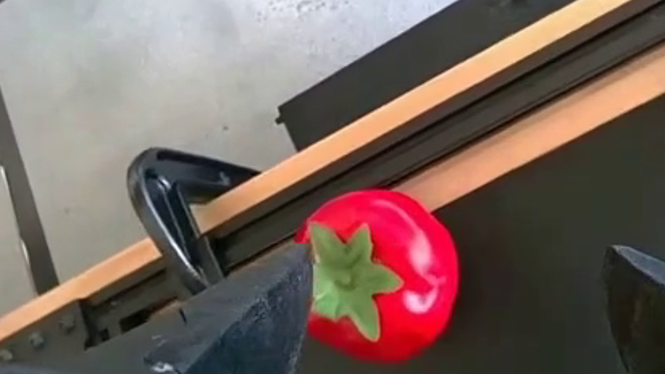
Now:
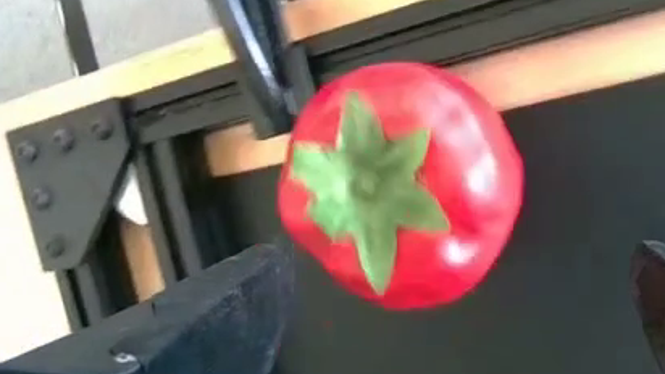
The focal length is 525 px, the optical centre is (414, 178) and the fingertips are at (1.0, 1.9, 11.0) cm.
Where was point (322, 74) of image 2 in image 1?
[226, 251]
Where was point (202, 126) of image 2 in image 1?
[143, 307]
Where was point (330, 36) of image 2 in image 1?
[234, 220]
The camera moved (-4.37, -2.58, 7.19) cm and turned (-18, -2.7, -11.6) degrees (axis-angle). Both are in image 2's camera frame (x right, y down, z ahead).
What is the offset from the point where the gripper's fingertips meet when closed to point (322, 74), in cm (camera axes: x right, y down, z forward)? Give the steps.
Match in image 1: (226, 251)
Lens distortion: small
With the camera's turn undone = (226, 251) rotated by (18, 2.7, 11.6) degrees = (257, 49)
Disparity in x = 257 - 322 = -65 px
Pixels from centre = 257 - 414 = -157 px
Depth = (focal length * move right - pixels from centre * move ahead) / disparity = (525 * (-4.37) - (-157) * 7.19) / (-65) = (-2294.25 - (-1128.83)) / (-65) = -1165.42 / (-65) = 17.9 cm
Right of the camera = (x - centre x) * depth / focal length = (322 - 414) * 17.9 / 525 = -3.1 cm
Down from the camera = (y - centre y) * depth / focal length = (74 - 178) * 17.9 / 525 = -3.5 cm
Offset = (right, down, depth) - fingertips = (-3.1, -3.5, 17.9) - (1.0, 1.9, 11.0) = (-4.1, -5.4, 6.9) cm
Between the fingers? no
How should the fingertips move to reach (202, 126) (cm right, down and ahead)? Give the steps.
Match in image 1: (143, 307)
Lens distortion: small
With the camera's turn undone = (143, 307) rotated by (18, 2.7, 11.6) degrees = (173, 87)
Disparity in y = 87 - 126 = -39 px
Pixels from centre = 87 - 178 = -91 px
Depth = (focal length * move down - pixels from centre * move ahead) / disparity = (525 * (-2.58) - (-91) * 7.19) / (-39) = (-1354.5 - (-654.29)) / (-39) = -700.21 / (-39) = 18.0 cm
Right of the camera = (x - centre x) * depth / focal length = (202 - 414) * 18.0 / 525 = -7.3 cm
Down from the camera = (y - centre y) * depth / focal length = (126 - 178) * 18.0 / 525 = -1.8 cm
Offset = (right, down, depth) - fingertips = (-7.3, -1.8, 18.0) - (1.0, 1.9, 11.0) = (-8.3, -3.7, 7.0) cm
Between the fingers? no
